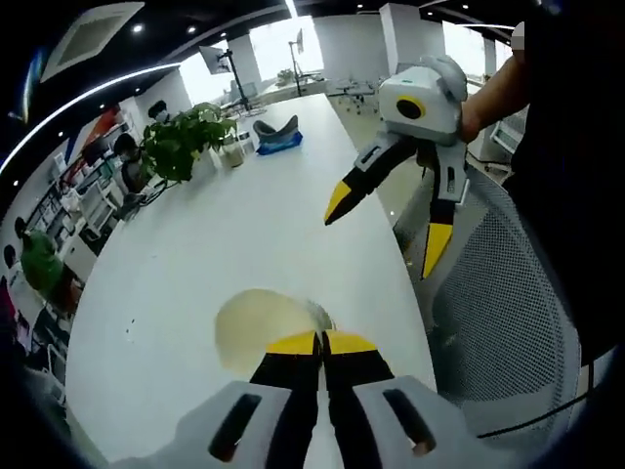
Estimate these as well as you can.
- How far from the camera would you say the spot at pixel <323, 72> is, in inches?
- It's roughly 159.1 inches from the lens.
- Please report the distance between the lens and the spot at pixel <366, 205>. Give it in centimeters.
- It's about 43.0 centimeters away.
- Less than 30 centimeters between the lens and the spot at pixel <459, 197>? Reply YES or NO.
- YES
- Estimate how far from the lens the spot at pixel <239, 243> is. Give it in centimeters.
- Around 42.2 centimeters.
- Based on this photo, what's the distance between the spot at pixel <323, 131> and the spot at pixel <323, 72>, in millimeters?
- Somewhere around 4873 millimeters.
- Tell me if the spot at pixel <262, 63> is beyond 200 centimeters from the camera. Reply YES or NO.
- YES
